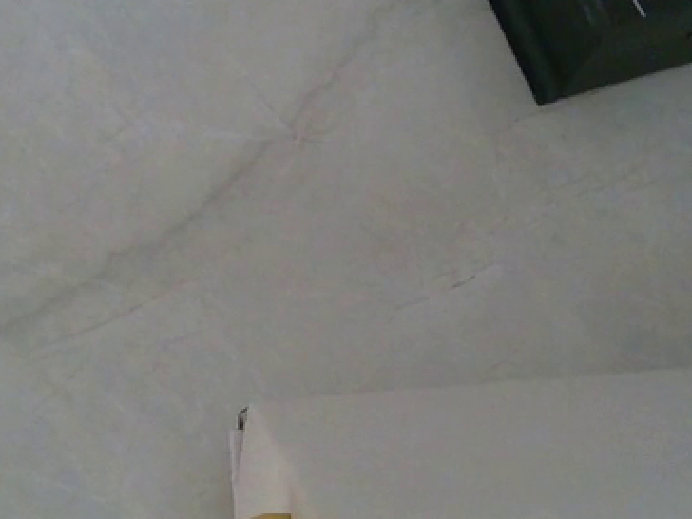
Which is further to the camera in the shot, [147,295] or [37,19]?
[37,19]

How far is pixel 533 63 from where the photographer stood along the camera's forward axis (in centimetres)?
25.7

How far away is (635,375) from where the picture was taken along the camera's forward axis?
0.23 metres

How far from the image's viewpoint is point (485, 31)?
0.27m

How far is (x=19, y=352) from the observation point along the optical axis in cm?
21.1

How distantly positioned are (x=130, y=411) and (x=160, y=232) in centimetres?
5.5

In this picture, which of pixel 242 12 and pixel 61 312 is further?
pixel 242 12

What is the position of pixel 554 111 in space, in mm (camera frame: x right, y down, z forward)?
(70, -50, 259)

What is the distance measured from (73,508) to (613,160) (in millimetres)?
201

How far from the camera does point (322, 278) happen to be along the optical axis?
0.753 feet

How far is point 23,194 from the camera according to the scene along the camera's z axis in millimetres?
226

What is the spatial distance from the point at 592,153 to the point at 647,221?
0.094 ft

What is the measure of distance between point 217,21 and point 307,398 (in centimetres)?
13.1

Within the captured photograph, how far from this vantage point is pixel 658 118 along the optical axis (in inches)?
10.36

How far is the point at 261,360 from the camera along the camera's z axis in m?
0.22

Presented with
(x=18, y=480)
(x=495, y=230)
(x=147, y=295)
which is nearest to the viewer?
(x=18, y=480)

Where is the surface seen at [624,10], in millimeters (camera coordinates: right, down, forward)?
(81, -73, 225)

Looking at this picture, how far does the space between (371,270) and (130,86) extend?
0.10 meters

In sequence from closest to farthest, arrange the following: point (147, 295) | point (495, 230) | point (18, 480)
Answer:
point (18, 480) < point (147, 295) < point (495, 230)

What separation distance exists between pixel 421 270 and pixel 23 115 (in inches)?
5.37

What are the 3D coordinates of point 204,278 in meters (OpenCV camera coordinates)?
(-0.043, 0.006, 0.225)

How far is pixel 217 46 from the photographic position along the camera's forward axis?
25.1 cm

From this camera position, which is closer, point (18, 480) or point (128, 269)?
point (18, 480)
